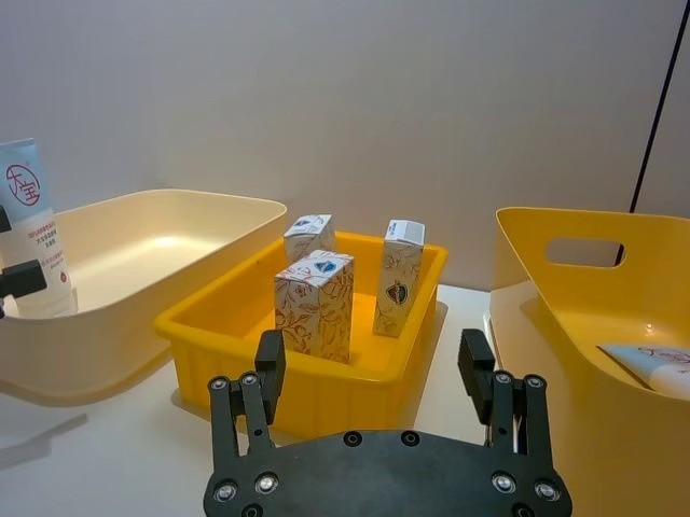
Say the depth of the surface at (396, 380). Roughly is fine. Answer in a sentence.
I'd estimate 25 centimetres.
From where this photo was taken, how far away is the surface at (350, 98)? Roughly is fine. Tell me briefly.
49 centimetres or so.
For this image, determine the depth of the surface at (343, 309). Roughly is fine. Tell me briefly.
Approximately 33 centimetres.
